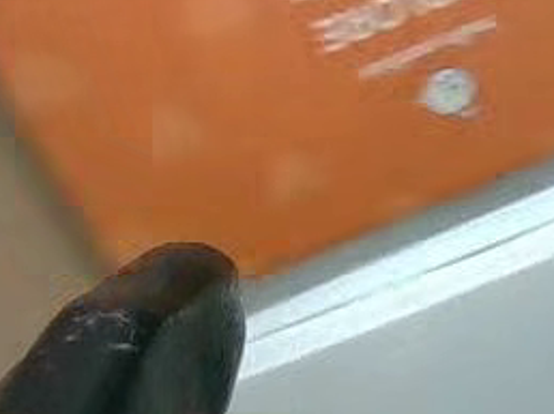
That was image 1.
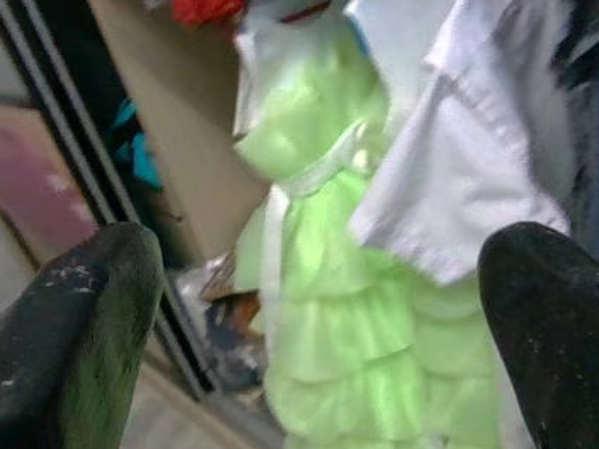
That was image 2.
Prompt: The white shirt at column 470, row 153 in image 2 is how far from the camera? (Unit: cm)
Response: That's 39.0 cm.

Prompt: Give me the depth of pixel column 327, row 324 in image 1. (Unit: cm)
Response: It's about 36.2 cm away.

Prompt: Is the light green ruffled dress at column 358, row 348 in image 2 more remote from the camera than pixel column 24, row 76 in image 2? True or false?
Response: false

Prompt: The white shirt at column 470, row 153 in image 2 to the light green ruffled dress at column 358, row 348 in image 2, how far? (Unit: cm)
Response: Around 25.4 cm, point to point.

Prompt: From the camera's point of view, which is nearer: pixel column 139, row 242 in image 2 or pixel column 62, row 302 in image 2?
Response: Pixel column 62, row 302 in image 2 is nearer the lens.

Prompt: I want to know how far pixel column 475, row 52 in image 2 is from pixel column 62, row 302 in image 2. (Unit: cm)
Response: The distance is about 36.4 cm.

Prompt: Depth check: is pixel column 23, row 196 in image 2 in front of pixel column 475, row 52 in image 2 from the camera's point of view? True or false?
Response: false

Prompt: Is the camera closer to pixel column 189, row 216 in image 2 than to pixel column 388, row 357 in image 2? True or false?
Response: false

